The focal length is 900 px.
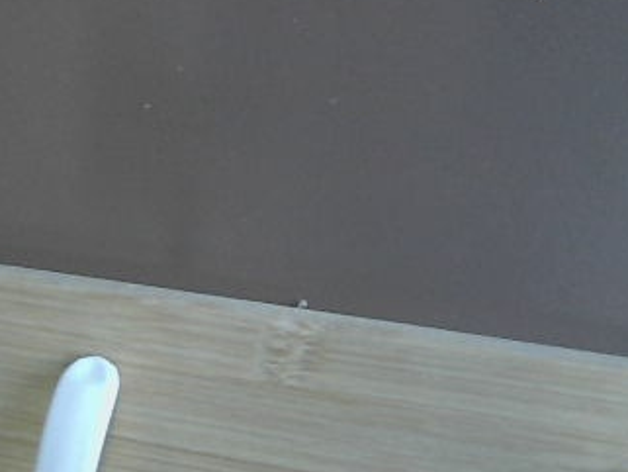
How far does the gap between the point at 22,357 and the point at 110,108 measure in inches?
3.07

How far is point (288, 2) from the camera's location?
262 millimetres

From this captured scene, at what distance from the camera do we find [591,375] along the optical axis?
24.7 cm

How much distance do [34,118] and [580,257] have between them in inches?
6.50

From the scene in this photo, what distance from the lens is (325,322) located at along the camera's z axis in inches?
9.95

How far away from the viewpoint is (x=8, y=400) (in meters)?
0.26

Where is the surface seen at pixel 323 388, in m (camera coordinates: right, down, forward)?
(0.002, 0.042, 0.252)

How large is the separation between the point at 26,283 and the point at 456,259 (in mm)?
124

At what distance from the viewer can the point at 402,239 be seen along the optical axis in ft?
0.87

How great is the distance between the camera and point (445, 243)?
0.26 m

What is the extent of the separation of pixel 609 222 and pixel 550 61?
4.7cm

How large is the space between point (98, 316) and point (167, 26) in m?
0.09

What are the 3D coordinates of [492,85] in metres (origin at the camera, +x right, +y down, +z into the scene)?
(0.050, -0.043, 0.260)

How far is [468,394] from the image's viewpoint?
25.0 centimetres

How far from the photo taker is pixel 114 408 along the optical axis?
0.845ft

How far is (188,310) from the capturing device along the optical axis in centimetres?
25.4

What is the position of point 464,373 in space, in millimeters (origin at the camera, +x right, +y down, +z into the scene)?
(40, 36, 249)

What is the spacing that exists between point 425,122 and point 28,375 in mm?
136
